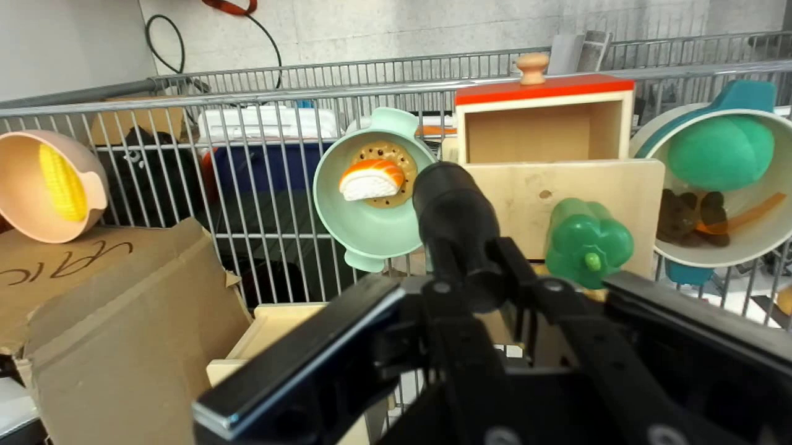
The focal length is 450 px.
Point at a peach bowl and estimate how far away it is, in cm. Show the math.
Location: (21, 185)
Edge pixels: (54, 132), (54, 243)
Apparent span = 243 - 132 = 111 px
True span ≈ 11.8 cm
Distance = focal length × true span / apparent span = 450 × 11.8 / 111 = 47.8 cm
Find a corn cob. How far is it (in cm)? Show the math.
Location: (63, 182)
Edge pixels: (50, 147), (77, 222)
Apparent span = √((77 - 50)² + (222 - 147)²) = 80 px
True span ≈ 8.1 cm
Distance = focal length × true span / apparent span = 450 × 8.1 / 80 = 45.6 cm
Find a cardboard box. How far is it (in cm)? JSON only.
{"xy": [136, 334], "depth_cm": 40.5}
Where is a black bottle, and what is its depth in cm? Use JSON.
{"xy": [457, 207], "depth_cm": 18.3}
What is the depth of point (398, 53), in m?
1.084
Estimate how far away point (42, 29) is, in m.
0.879
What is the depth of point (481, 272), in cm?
14.8
